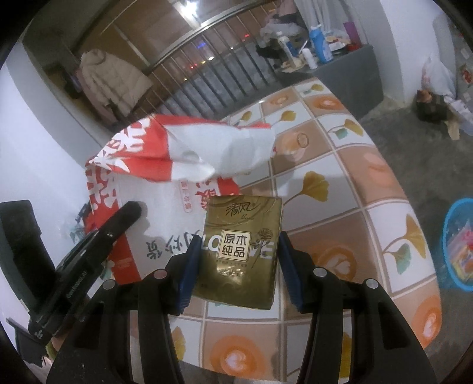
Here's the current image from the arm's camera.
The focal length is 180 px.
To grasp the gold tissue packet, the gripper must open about 43 millimeters.
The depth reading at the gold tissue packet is 98 millimeters.
